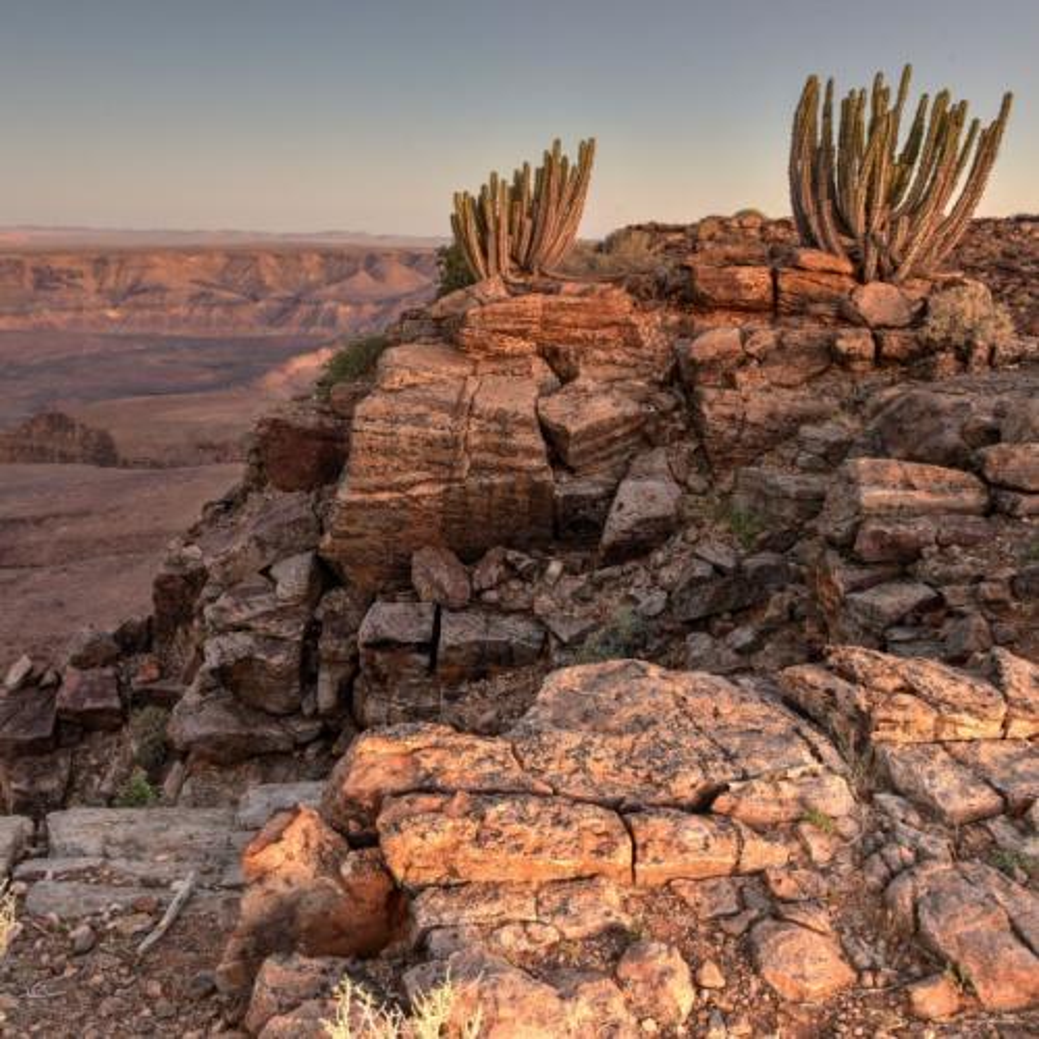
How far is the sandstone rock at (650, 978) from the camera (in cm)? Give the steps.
Edge pixels: (661, 941), (661, 1026)
Physical size ~ 31.2 cm
Apparent size = 1026 - 941 = 85 px
Focal length ~ 860 px
Depth = focal length * physical size / apparent size = 860 * 31.2 / 85 = 315.7 cm
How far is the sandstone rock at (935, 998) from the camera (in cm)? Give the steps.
Edge pixels: (907, 998), (963, 998)
Physical size ~ 20.3 cm
Apparent size = 963 - 907 = 56 px
Depth = focal length * physical size / apparent size = 860 * 20.3 / 56 = 311.8 cm
